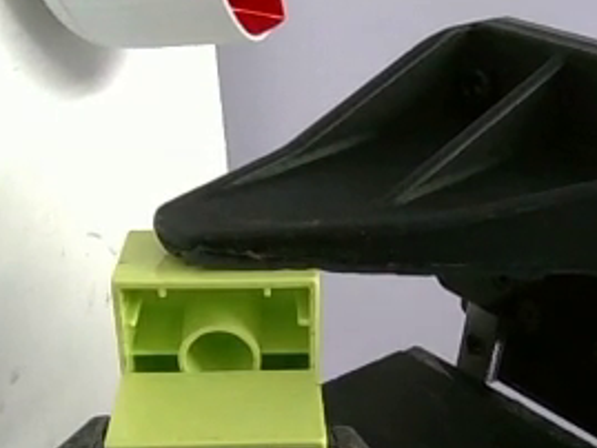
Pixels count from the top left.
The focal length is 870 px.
> Estimate how far from the lens the point at x=538, y=163 is. [inches] Roughly is fine.
6
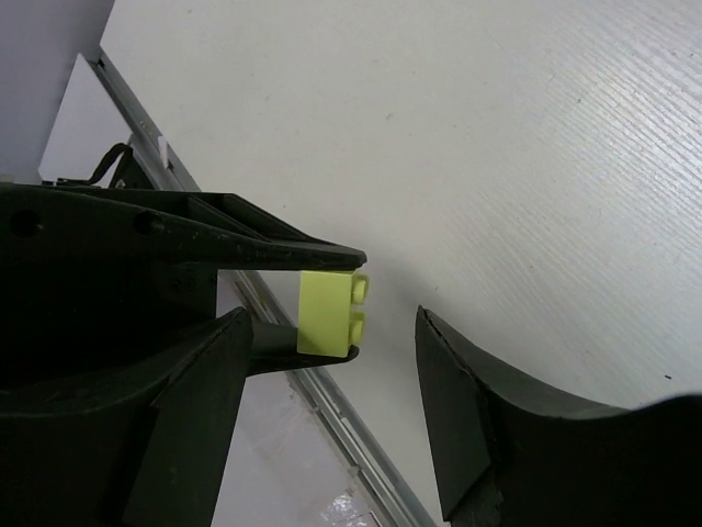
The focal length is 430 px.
> Estimate how far from the lens the point at x=595, y=382 is. [inches] Roughly is fine.
11
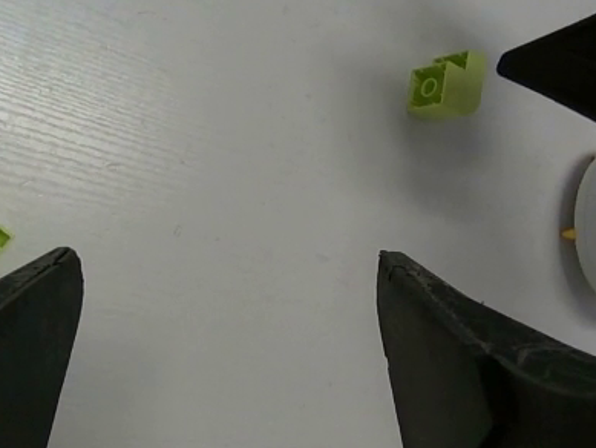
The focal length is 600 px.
> Estimate how far from the lens the point at x=527, y=341 is. [inches] Roughly is fine.
4
